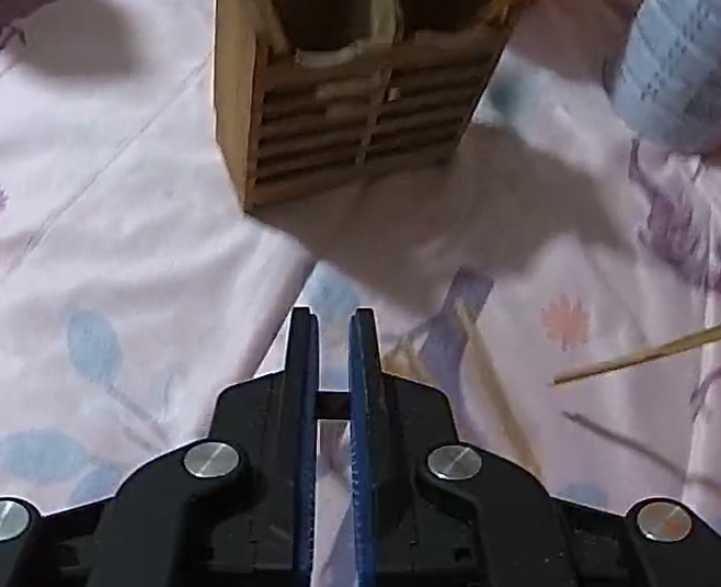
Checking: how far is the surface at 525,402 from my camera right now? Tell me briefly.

Maybe 363 mm.

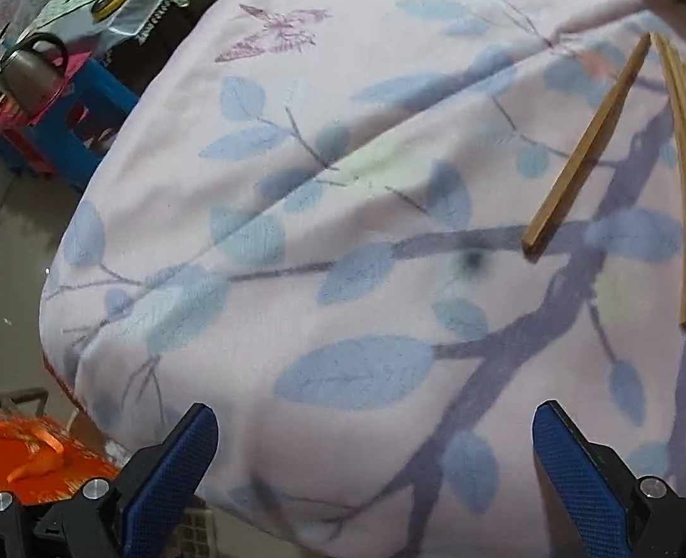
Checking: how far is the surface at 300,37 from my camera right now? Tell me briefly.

Maybe 205 mm.

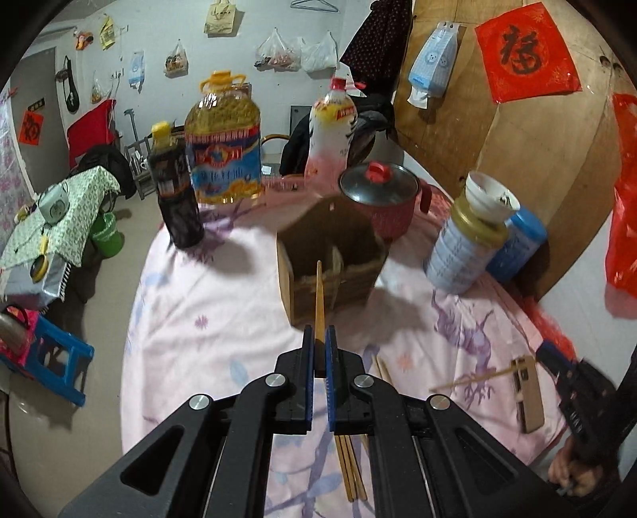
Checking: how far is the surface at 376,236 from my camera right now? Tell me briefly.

Maybe 348 mm.

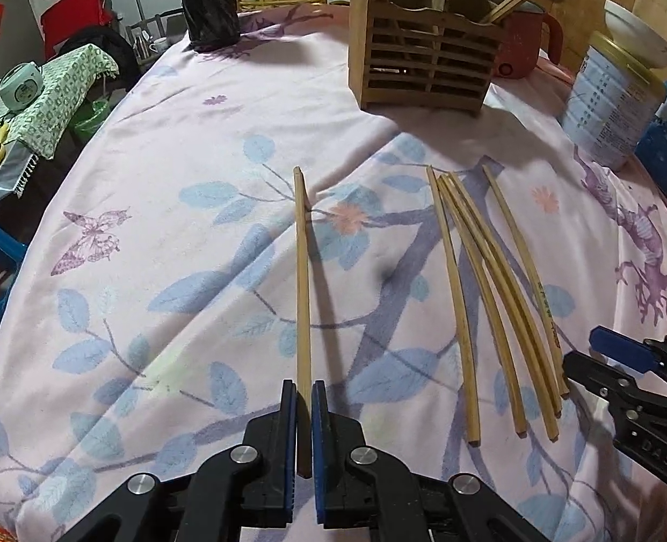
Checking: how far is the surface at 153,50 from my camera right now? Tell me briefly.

Maybe 1593 mm.

